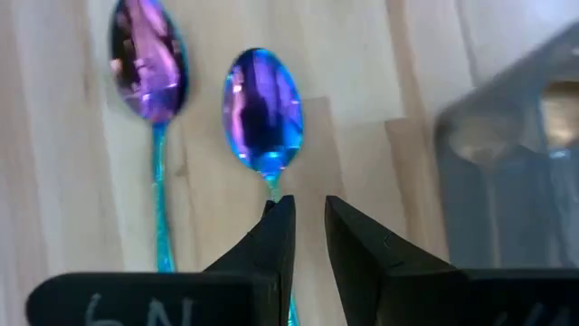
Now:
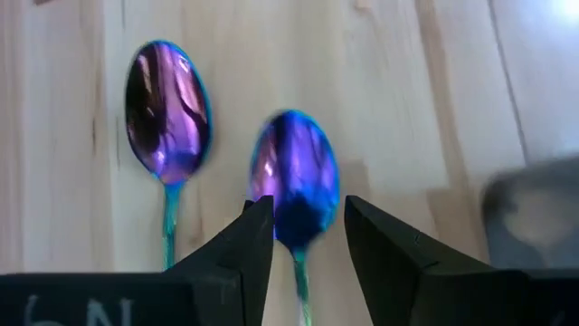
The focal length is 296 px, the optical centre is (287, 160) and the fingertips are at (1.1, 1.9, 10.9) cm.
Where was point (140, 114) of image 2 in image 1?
[124, 61]
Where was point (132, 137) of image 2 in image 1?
[119, 83]
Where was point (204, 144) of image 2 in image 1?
[183, 85]
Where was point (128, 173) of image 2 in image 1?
[118, 116]
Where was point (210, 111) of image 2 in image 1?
[185, 52]
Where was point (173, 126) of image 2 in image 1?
[154, 70]
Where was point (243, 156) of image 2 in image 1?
[219, 94]
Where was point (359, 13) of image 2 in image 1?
out of view
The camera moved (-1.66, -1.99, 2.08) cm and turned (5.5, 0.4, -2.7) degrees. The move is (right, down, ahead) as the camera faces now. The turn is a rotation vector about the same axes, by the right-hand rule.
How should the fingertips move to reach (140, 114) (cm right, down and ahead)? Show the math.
Same point in image 1: (124, 61)
Lens distortion: small
Corrected for the turn = (124, 61) rotated by (-5.5, -0.4, 2.7) degrees = (130, 84)
Parallax in y = 84 - 114 = -30 px
Pixels from centre = 84 - 160 = -76 px
Depth = (focal length * move down - pixels from centre * move ahead) / parallax = (296 * (-1.99) - (-76) * 2.08) / (-30) = (-589.04 - (-158.08)) / (-30) = -430.96 / (-30) = 14.4 cm
Right of the camera = (x - centre x) * depth / focal length = (140 - 287) * 14.4 / 296 = -7.2 cm
Down from the camera = (y - centre y) * depth / focal length = (114 - 160) * 14.4 / 296 = -2.2 cm
From the fingertips = (right, down, depth) - fingertips = (-7.2, -2.2, 14.4) - (1.1, 1.9, 10.9) = (-8.3, -4.1, 3.5) cm
Is that point where the fingertips would close? no
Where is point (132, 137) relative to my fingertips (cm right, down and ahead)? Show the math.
Same point in image 1: (119, 83)
Lens distortion: small
Corrected for the turn = (119, 83) rotated by (-5.5, -0.4, 2.7) degrees = (123, 105)
Parallax in y = 105 - 137 = -32 px
Pixels from centre = 105 - 160 = -55 px
Depth = (focal length * move down - pixels from centre * move ahead) / parallax = (296 * (-1.99) - (-55) * 2.08) / (-32) = (-589.04 - (-114.4)) / (-32) = -474.64 / (-32) = 14.8 cm
Right of the camera = (x - centre x) * depth / focal length = (132 - 287) * 14.8 / 296 = -7.8 cm
Down from the camera = (y - centre y) * depth / focal length = (137 - 160) * 14.8 / 296 = -1.2 cm
From the fingertips = (right, down, depth) - fingertips = (-7.8, -1.2, 14.8) - (1.1, 1.9, 10.9) = (-8.9, -3.1, 3.9) cm
Is that point where the fingertips would close? no
